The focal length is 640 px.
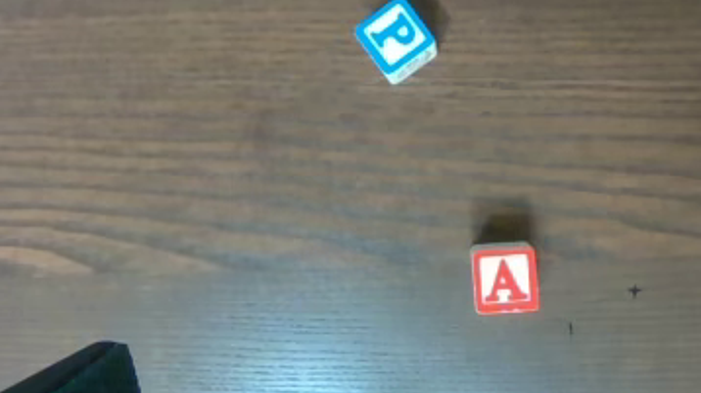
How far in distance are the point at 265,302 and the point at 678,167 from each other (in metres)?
0.226

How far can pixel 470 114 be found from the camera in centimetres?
32.6

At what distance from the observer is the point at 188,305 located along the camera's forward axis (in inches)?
13.98

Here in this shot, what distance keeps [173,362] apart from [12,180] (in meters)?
0.134

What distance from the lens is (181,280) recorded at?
35.6 cm

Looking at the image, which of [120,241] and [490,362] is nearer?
[490,362]

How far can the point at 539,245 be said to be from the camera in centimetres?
32.2

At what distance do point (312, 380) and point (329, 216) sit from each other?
8.7 cm

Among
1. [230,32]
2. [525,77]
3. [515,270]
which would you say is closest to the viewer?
[515,270]

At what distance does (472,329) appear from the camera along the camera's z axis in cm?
32.9

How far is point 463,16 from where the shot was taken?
0.326 metres

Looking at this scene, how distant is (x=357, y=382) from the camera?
0.341 meters

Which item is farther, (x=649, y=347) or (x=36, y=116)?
(x=36, y=116)

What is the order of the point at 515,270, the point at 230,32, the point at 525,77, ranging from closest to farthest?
1. the point at 515,270
2. the point at 525,77
3. the point at 230,32

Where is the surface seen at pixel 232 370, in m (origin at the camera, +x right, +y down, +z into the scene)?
(-0.061, 0.092, 0.352)

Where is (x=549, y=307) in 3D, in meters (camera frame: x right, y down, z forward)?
(0.103, 0.057, 0.322)

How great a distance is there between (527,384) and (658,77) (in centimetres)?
17.2

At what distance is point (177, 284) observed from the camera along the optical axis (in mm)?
356

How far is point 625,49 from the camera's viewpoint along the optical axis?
31.1 centimetres

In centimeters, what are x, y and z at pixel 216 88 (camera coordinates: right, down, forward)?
(-7.1, -5.8, 35.0)

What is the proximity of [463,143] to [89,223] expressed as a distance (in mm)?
207

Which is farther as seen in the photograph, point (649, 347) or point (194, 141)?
point (194, 141)

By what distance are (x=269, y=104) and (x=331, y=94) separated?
3.4 cm
